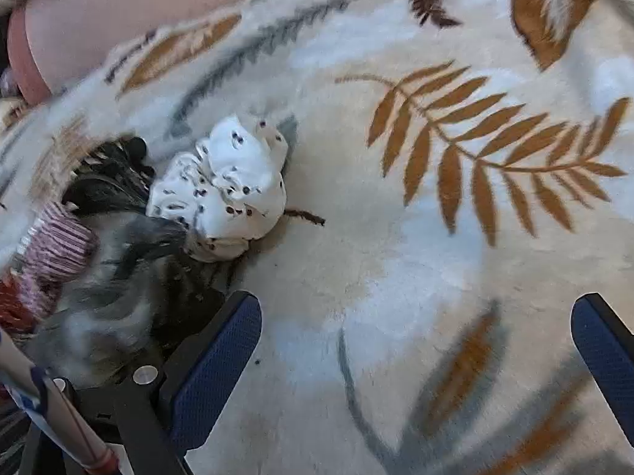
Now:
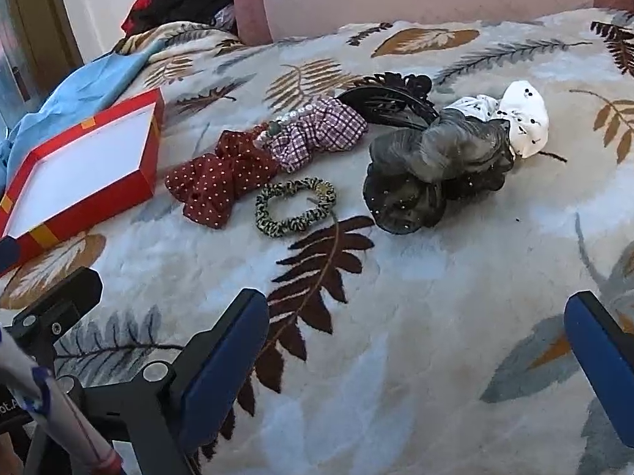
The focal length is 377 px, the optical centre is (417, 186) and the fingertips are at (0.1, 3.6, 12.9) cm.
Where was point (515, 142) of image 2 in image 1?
[225, 235]
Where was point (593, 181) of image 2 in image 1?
[367, 254]
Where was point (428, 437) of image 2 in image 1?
out of view
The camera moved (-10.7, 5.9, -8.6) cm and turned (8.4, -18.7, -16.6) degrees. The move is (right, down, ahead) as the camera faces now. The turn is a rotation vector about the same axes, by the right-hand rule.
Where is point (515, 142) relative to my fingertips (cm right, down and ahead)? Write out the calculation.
In image 1: (225, 235)
Lens distortion: too large to triangulate
Estimated depth ≈ 26.0 cm
Right of the camera ≈ 7.0 cm
Down from the camera ≈ -3.1 cm
From the fingertips = (right, down, depth) - fingertips = (7.0, -3.1, 26.0) - (0.1, 3.6, 12.9) = (6.9, -6.7, 13.1) cm
Is that point where the fingertips would close? no
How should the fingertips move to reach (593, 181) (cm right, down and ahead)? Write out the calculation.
In image 1: (367, 254)
Lens distortion: noticeable, but triangulation still works here
With the camera's turn undone = (367, 254) rotated by (-8.4, 18.7, 16.6) degrees = (464, 313)
Shift in y = 313 - 181 = 132 px
Pixels from centre = 313 - 186 = 127 px
Depth = (focal length * move down - pixels from centre * move ahead) / shift = (377 * 5.9 - 127 * (-8.6)) / 132 = (2224.3 - (-1092.2)) / 132 = 3316.5 / 132 = 25.1 cm
Right of the camera ≈ 12.8 cm
Down from the camera ≈ -0.4 cm
From the fingertips = (right, down, depth) - fingertips = (12.8, -0.4, 25.1) - (0.1, 3.6, 12.9) = (12.7, -4.0, 12.2) cm
Is that point where the fingertips would close? no
